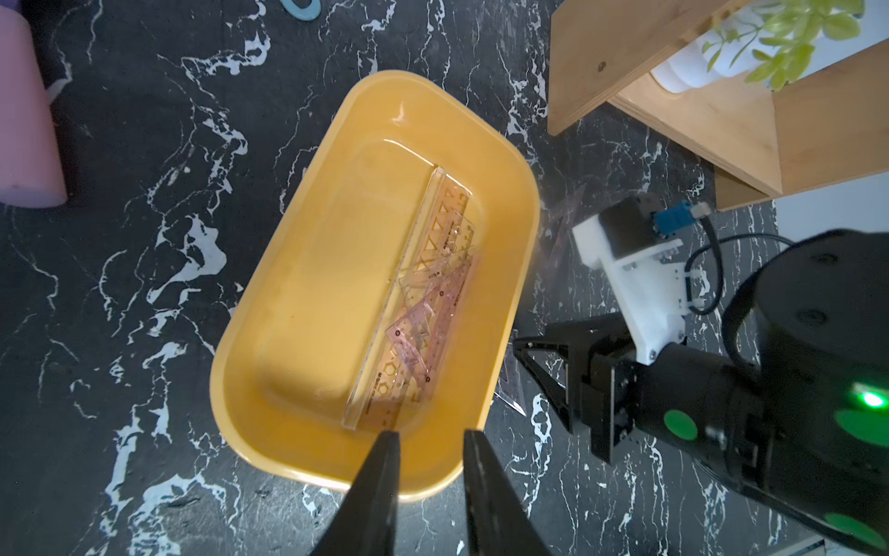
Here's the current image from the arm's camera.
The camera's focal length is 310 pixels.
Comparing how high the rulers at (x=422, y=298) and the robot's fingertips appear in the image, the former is higher.
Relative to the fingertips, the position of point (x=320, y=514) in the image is lower.
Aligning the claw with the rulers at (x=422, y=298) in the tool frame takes 0.009 metres to the left and 0.048 metres down.
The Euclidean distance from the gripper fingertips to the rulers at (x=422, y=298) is 0.167 metres.
